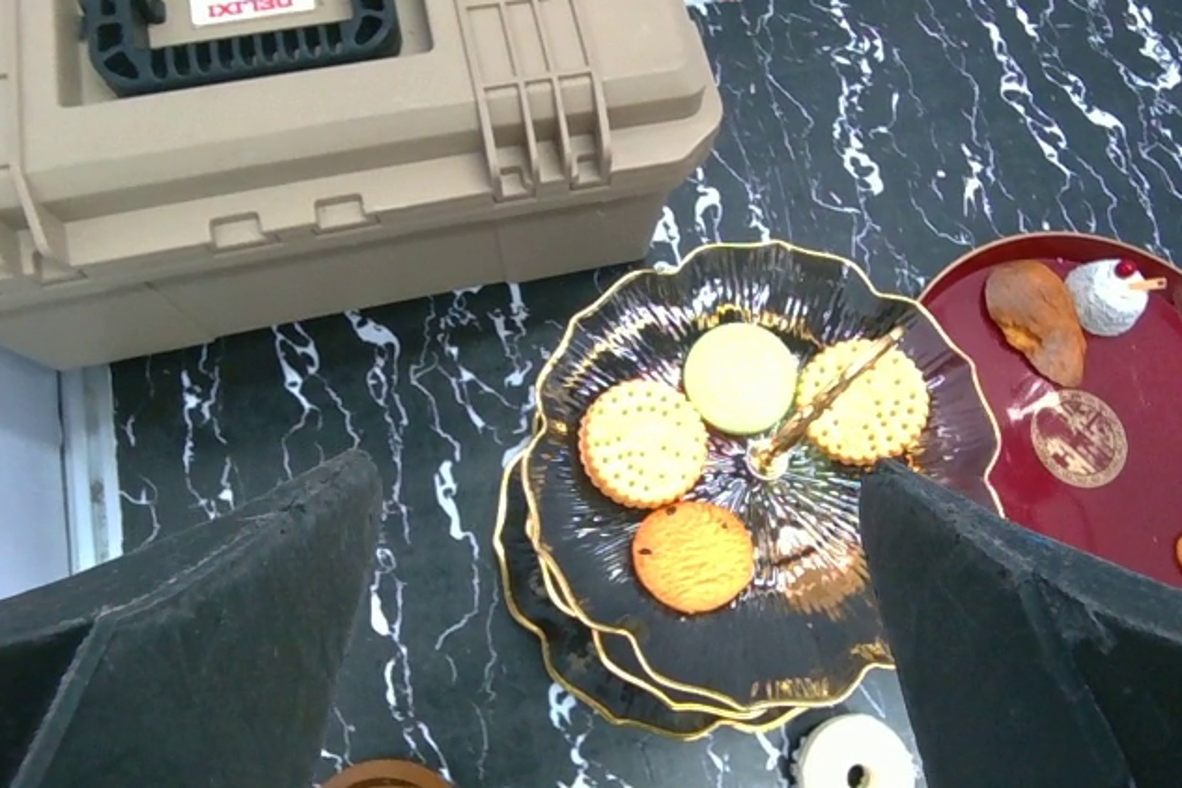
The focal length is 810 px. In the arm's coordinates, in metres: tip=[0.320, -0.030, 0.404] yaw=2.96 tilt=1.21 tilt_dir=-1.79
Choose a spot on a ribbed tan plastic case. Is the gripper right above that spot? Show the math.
Ribbed tan plastic case: at (92, 225)
Where the gripper would land: (584, 548)
Error right in the image: about -0.228 m
Error up in the image: about 0.151 m
Image right, in the arm's axes = (cos(yaw), sin(yaw)) = (cos(2.96), sin(2.96)) = (-0.984, 0.181)
Image up, in the arm's axes = (-sin(yaw), cos(yaw)) = (-0.181, -0.984)
Move = error right * image right + error up * image up = -0.228 * (-0.984, 0.181) + 0.151 * (-0.181, -0.984) = (0.197, -0.190) m
Goal = tip + move = (0.320, -0.030) + (0.197, -0.190) = (0.517, -0.220) m
Distance to move = sqrt(0.197^2 + (-0.190)^2) = 0.274 m
Lined up (within 0.02 m)? 0.274 >= 0.02, so no
